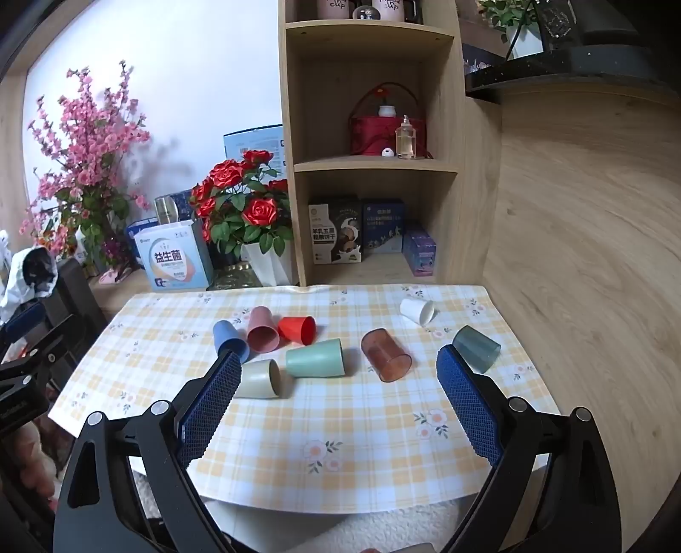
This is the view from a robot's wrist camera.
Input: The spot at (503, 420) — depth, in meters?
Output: 0.063 m
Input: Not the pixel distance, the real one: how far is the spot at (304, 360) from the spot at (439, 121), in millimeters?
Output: 725 mm
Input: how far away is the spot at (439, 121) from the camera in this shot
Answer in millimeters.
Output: 623 mm
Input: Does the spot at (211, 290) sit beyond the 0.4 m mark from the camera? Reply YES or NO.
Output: YES
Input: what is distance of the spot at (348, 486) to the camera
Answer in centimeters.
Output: 30.3 cm
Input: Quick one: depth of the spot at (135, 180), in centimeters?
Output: 90.4 cm
